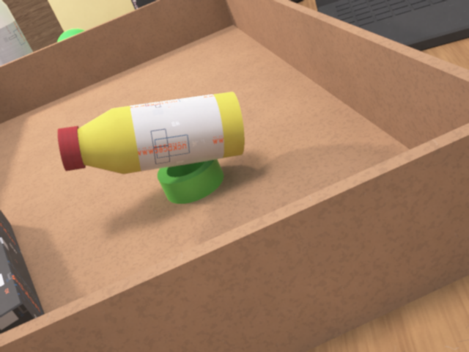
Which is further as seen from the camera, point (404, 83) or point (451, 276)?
point (404, 83)

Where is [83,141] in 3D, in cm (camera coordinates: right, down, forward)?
(-10.2, -2.3, 34.2)

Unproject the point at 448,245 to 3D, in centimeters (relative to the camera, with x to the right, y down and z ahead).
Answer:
(9.7, 3.1, 23.1)

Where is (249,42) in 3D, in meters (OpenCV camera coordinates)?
(0.019, -0.172, 0.656)

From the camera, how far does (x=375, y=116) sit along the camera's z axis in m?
0.373

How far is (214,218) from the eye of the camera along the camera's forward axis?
35.0cm

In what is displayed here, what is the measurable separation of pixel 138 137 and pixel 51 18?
10.644 ft

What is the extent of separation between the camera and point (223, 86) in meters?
0.557

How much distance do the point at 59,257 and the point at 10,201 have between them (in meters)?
0.149

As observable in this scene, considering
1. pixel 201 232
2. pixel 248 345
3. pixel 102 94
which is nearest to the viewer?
pixel 248 345

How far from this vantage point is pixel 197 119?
0.347 metres

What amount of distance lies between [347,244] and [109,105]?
48.0 centimetres

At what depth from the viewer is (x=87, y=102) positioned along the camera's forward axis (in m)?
0.679

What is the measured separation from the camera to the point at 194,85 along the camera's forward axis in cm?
59.1

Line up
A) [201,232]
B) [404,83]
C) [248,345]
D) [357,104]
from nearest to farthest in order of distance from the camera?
[248,345], [404,83], [201,232], [357,104]

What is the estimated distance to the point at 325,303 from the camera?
227 mm

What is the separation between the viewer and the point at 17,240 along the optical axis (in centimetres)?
42.0

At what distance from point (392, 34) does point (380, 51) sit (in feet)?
0.633

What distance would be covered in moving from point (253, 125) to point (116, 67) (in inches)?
14.43

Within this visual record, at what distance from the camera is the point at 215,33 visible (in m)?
0.751

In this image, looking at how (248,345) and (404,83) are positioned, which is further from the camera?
(404,83)

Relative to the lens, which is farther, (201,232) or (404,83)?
(201,232)

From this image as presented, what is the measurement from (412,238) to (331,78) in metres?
0.235
